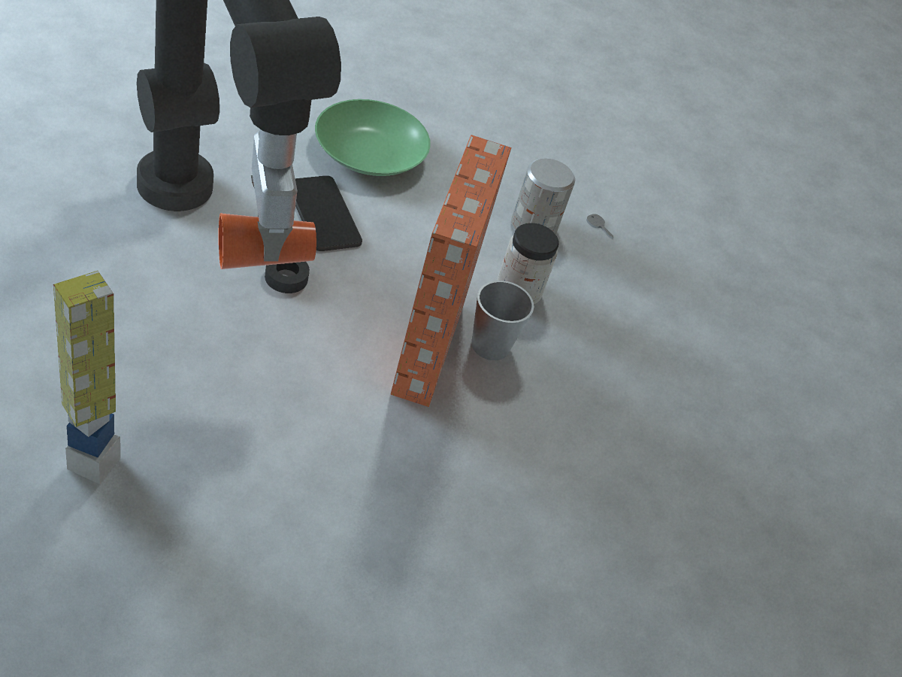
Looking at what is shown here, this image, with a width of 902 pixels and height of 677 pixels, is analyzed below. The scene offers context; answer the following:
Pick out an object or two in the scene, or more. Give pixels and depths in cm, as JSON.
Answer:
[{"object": "bowl", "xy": [372, 137], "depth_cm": 183.7}, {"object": "jar", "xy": [530, 259], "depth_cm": 158.3}]

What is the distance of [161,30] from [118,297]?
0.35m

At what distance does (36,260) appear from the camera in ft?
4.99

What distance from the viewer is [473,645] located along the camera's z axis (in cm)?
127.1

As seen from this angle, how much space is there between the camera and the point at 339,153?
1.79 m

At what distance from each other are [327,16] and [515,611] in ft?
3.93

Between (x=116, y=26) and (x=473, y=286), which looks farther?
(x=116, y=26)

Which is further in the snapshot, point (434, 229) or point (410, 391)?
point (410, 391)

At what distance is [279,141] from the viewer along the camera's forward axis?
122.1 cm

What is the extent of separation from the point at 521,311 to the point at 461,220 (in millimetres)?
281

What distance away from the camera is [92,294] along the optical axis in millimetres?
1113

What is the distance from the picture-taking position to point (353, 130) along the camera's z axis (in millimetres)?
1837

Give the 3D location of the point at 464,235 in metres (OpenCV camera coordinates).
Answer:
(0.015, -0.116, 1.288)

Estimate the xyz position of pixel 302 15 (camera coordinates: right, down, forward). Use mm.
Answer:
(-266, -578, 2038)

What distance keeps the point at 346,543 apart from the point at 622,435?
0.42 m

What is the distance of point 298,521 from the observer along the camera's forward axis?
4.372 feet

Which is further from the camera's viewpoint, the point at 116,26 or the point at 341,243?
the point at 116,26

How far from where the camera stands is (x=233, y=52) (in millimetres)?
1174
